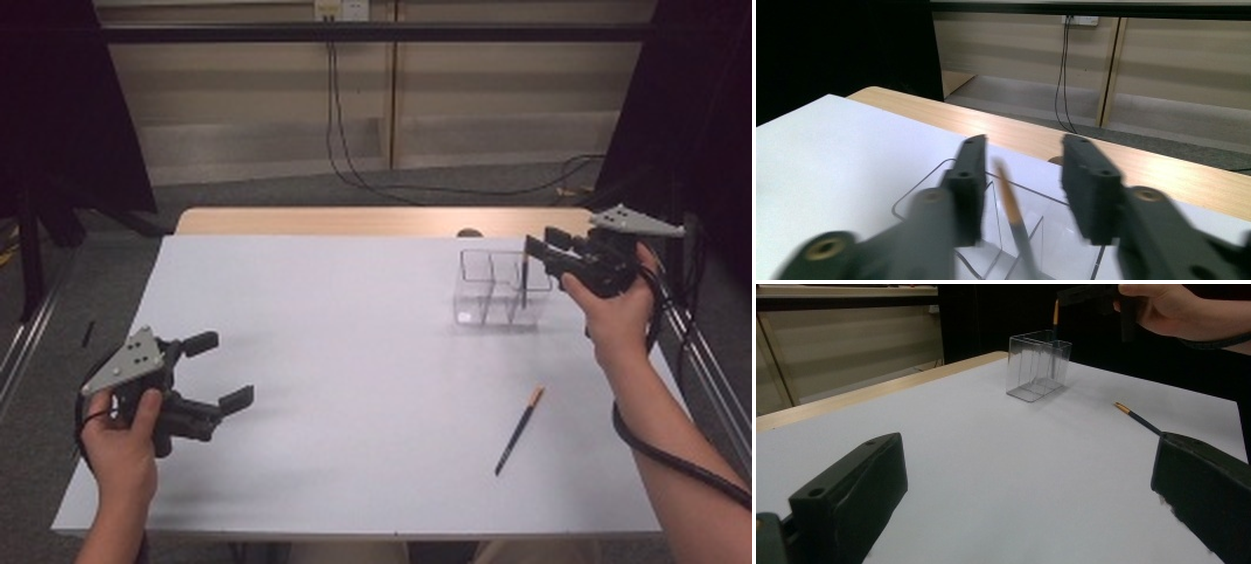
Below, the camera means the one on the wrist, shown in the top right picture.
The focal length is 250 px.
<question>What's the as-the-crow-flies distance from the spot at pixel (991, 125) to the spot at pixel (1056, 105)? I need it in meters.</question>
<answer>1.26</answer>
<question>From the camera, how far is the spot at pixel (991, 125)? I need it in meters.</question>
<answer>0.46</answer>
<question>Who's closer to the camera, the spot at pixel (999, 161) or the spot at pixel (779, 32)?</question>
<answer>spot at pixel (999, 161)</answer>
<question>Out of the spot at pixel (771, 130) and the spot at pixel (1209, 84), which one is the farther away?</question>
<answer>spot at pixel (1209, 84)</answer>
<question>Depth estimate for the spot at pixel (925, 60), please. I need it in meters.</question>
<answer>1.38</answer>
